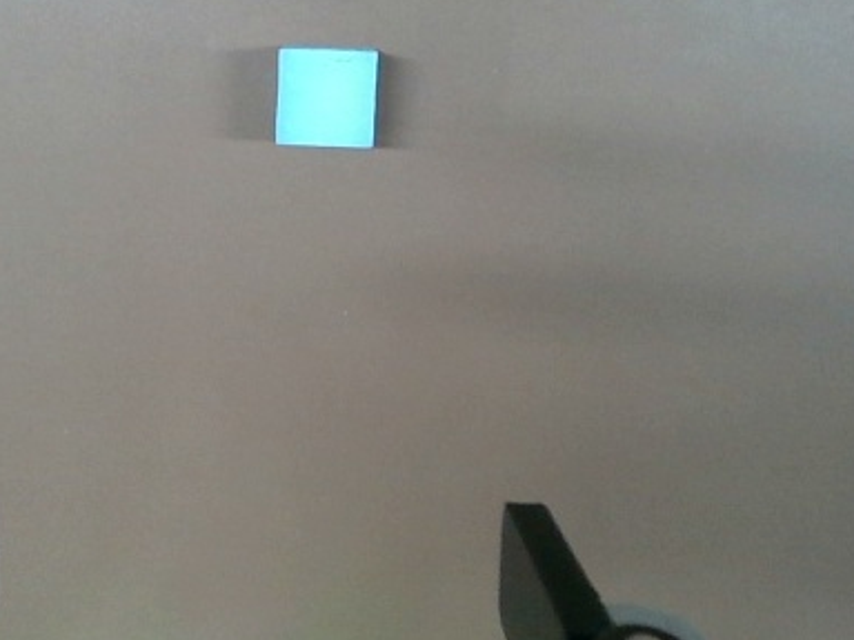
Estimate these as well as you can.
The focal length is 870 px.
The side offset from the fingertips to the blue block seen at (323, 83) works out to 0.02 m right.
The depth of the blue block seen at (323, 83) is 0.53 m.
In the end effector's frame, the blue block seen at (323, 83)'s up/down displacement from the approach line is 0.12 m up.
